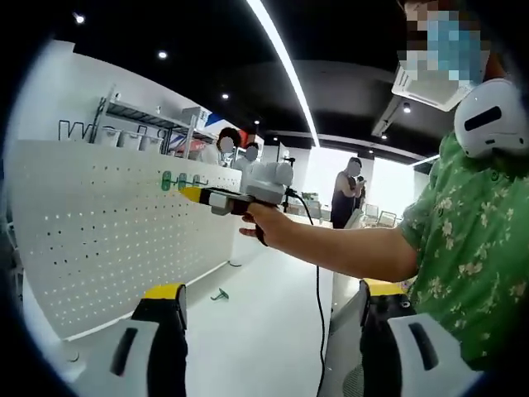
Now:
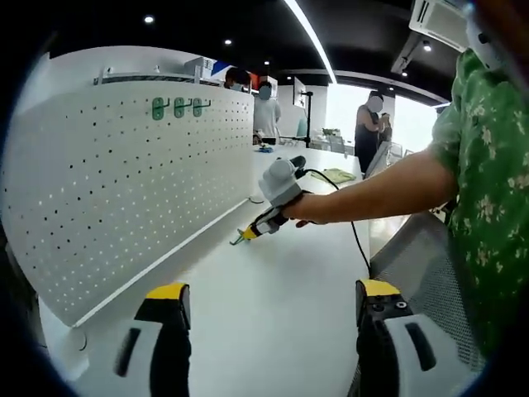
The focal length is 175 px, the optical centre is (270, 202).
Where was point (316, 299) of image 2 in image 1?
[282, 346]
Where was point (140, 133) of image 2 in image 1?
[150, 199]
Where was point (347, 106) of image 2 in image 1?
[327, 170]
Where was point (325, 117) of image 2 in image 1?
[304, 181]
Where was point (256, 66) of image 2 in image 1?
[246, 123]
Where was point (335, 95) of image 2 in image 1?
[316, 158]
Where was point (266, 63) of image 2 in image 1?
[256, 122]
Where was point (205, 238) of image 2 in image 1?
[190, 291]
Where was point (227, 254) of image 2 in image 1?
[210, 305]
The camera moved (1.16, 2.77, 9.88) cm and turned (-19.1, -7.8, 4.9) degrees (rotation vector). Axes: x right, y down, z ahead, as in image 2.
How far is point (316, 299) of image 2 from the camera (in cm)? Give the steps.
Same point in image 1: (282, 346)
Lens distortion: too large to triangulate
Estimated depth ≈ 27.3 cm
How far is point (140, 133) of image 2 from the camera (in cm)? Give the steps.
Same point in image 1: (150, 199)
Lens distortion: too large to triangulate
Estimated depth ≈ 22.5 cm
